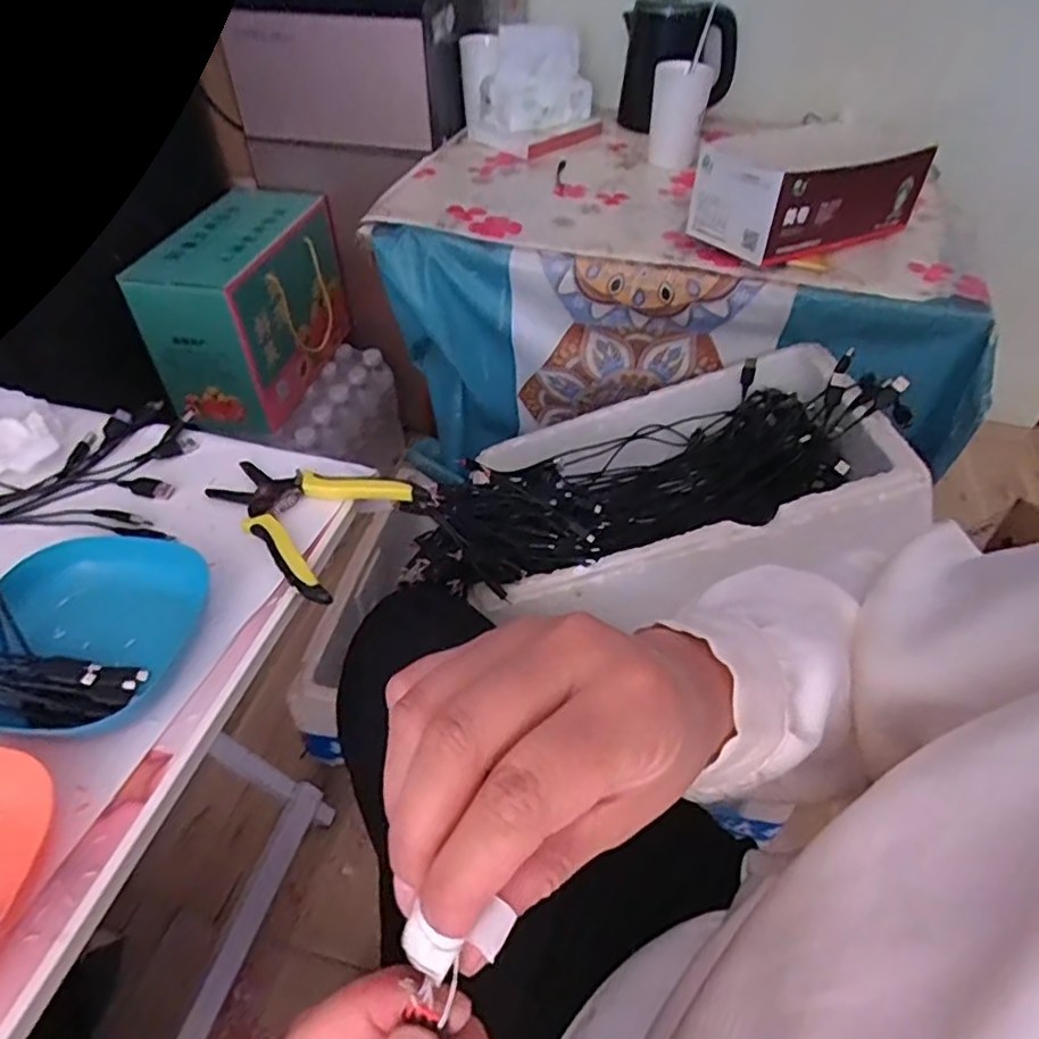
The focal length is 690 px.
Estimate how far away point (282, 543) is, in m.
0.508
